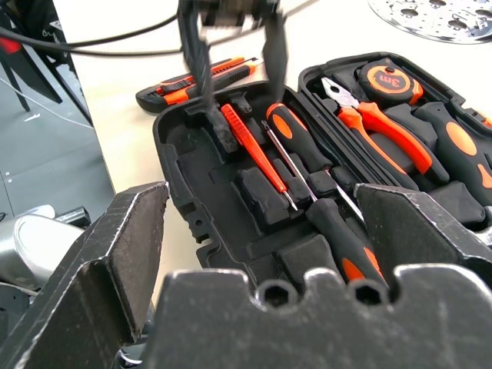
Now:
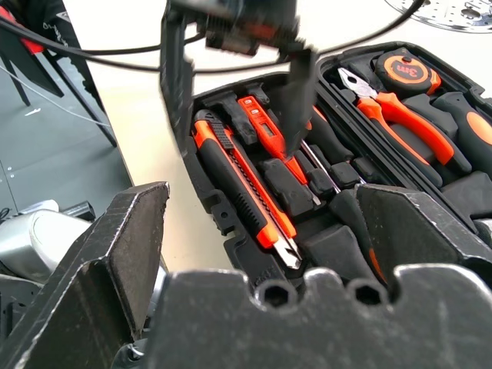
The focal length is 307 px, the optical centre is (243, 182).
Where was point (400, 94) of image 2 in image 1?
[381, 104]
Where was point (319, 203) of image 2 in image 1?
[296, 211]
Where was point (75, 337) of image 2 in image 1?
on the gripper
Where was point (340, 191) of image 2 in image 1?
[316, 200]
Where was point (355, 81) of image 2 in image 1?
[338, 91]
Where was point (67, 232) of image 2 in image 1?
[54, 239]
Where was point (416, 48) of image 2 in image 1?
[399, 58]
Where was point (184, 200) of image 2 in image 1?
hidden
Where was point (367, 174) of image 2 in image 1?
[345, 183]
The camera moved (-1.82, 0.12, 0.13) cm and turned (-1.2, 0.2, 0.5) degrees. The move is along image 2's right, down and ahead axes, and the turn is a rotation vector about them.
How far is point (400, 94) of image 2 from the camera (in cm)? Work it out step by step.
In image 1: (381, 104)
Lens distortion: small
Without the rotation = (381, 104) rotated by (1.2, -0.2, -0.5) degrees = (380, 96)
Disparity in x = 380 - 400 = -20 px
Pixels from centre = 380 - 243 = 137 px
Depth = (focal length × move right - pixels from centre × move ahead) / disparity = (307 × (-1.82) - 137 × 0.13) / (-20) = (-558.74 - 17.81) / (-20) = -576.55 / (-20) = 28.8 cm
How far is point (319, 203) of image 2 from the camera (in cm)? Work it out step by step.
In image 1: (296, 211)
Lens distortion: small
Without the rotation = (296, 211) rotated by (1.2, -0.2, -0.5) degrees = (295, 204)
Disparity in x = 295 - 319 = -24 px
Pixels from centre = 295 - 243 = 52 px
Depth = (focal length × move right - pixels from centre × move ahead) / disparity = (307 × (-1.82) - 52 × 0.13) / (-24) = (-558.74 - 6.76) / (-24) = -565.5 / (-24) = 23.6 cm
